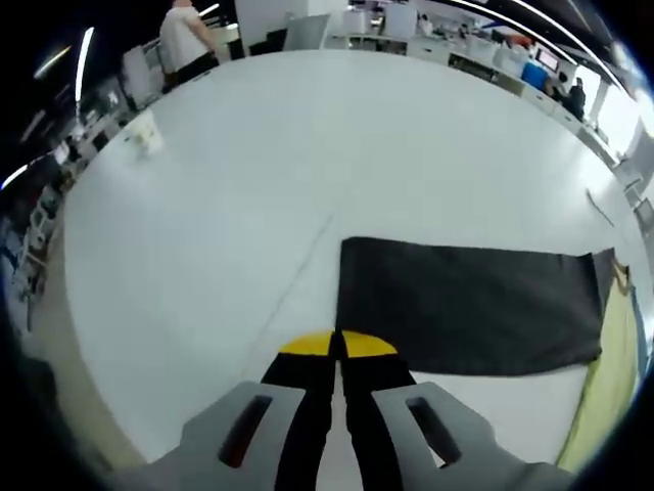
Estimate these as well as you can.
Input: Measure the white table at (307,153) to the grey sleeve at (470,307), straight line.
Output: approximately 21.1 centimetres
Input: Depth of the spot at pixel (338,390) from the viewer?
Output: approximately 10.4 centimetres
Input: which is nearer, the spot at pixel (222,325) or the white table at (307,153)
Output: the spot at pixel (222,325)
Input: Roughly how much farther back than the grey sleeve at (470,307) is the spot at pixel (402,95)?
Output: approximately 19.7 centimetres
Input: Which is the more faraway one, the spot at pixel (370,253) or the spot at pixel (323,103)?
Output: the spot at pixel (323,103)
Input: As seen in the photo, which lies farther from the camera: the spot at pixel (312,147) or the spot at pixel (255,307)?
Output: the spot at pixel (312,147)
Input: Please determine how far apart the spot at pixel (402,95) and the spot at pixel (323,103) are.
Output: approximately 15.1 centimetres
